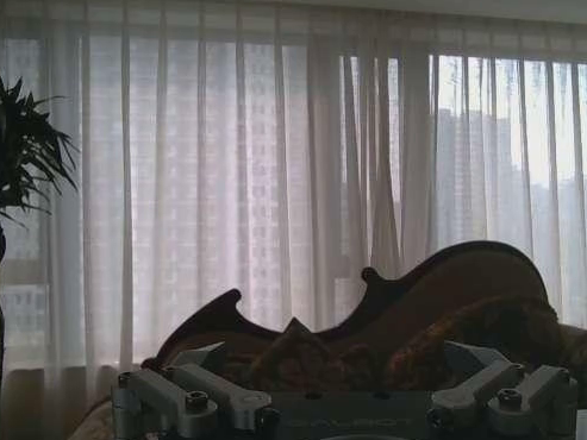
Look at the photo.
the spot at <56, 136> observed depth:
1.80 meters
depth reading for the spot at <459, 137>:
2.66 meters
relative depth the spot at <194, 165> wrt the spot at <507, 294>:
0.70 meters
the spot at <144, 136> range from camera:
2.43 meters
